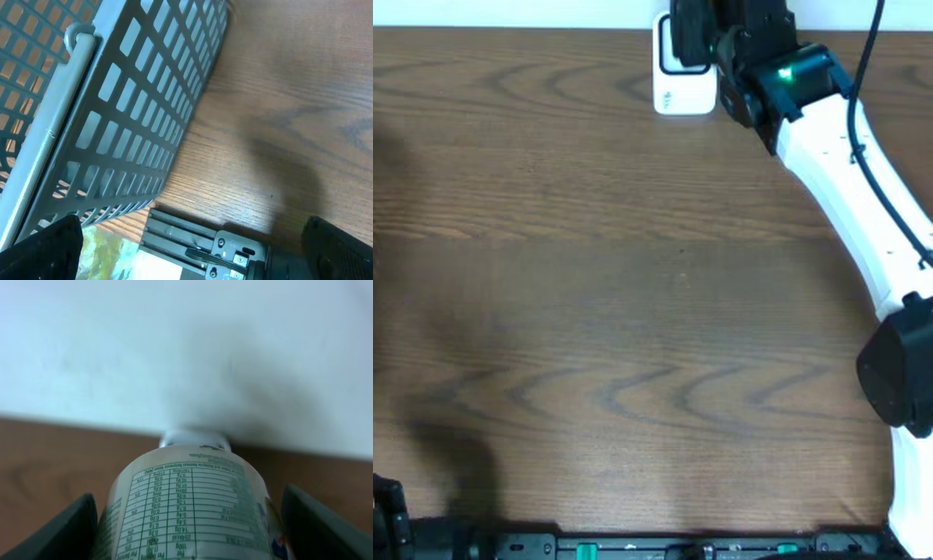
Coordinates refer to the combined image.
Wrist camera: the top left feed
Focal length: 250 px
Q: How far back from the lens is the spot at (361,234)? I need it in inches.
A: The spot at (361,234) sits about 11.9 inches away.
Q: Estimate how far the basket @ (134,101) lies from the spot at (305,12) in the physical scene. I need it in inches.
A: I'd say 13.6 inches.
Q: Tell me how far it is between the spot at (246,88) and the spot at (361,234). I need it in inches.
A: Around 9.7 inches, point to point.
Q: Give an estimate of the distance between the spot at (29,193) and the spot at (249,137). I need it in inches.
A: roughly 12.1 inches
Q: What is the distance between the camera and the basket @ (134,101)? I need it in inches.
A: Roughly 7.6 inches from the viewpoint.
